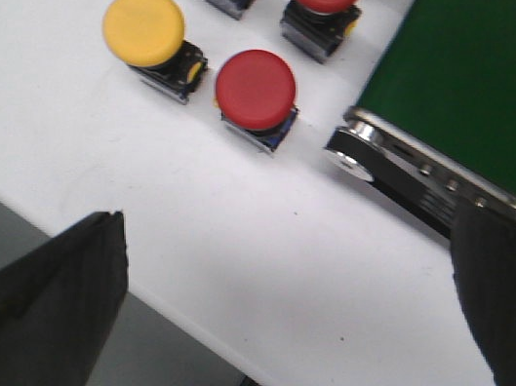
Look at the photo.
I'm curious how wide the red button at column 256, row 86 is. Use millimeters.
Answer:
36
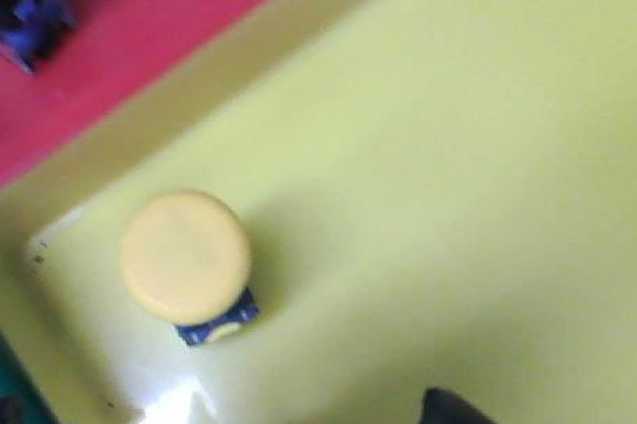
I'm curious how wide the yellow button at column 185, row 252 is. Use millimeters.
Answer:
38
